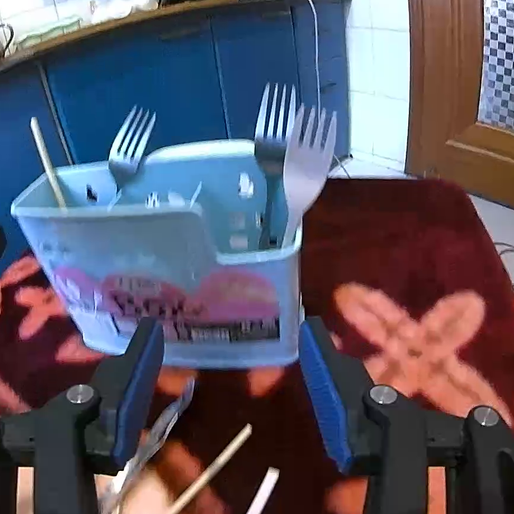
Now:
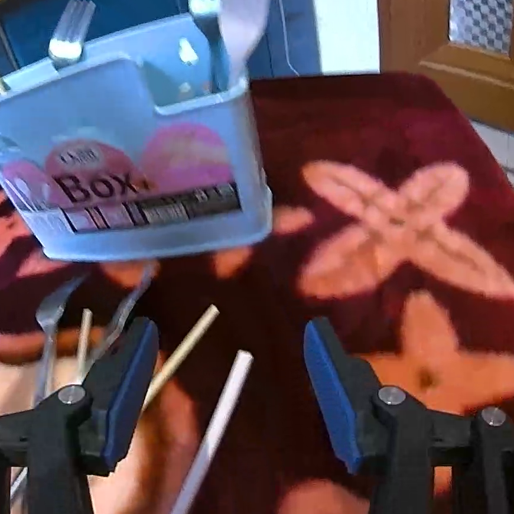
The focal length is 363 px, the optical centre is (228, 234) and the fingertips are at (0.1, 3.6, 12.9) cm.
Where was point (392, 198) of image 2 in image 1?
[413, 328]
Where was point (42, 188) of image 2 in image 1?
[93, 295]
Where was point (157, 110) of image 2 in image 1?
[218, 258]
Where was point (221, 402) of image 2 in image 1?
[251, 509]
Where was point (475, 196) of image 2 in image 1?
[487, 326]
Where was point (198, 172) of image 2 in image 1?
[246, 309]
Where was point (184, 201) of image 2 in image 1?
[230, 328]
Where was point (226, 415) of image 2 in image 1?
out of view
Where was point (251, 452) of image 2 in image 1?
out of view
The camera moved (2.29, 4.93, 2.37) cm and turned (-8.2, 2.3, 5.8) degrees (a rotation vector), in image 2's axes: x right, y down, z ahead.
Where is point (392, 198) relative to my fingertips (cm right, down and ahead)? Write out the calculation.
Match in image 1: (413, 328)
Lens distortion: too large to triangulate
Estimated depth: about 24.4 cm
Right of the camera: about 11.9 cm
Down from the camera: about -2.6 cm
From the fingertips = (right, down, depth) - fingertips = (11.9, -2.6, 24.4) - (0.1, 3.6, 12.9) = (11.8, -6.2, 11.5) cm
Would the fingertips close on that exact spot? no
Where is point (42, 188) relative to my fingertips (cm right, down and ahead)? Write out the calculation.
Match in image 1: (93, 295)
Lens distortion: too large to triangulate
Estimated depth: about 21.8 cm
Right of the camera: about -12.5 cm
Down from the camera: about -3.0 cm
From the fingertips = (right, down, depth) - fingertips = (-12.5, -3.0, 21.8) - (0.1, 3.6, 12.9) = (-12.6, -6.6, 8.9) cm
Would the fingertips close on that exact spot? no
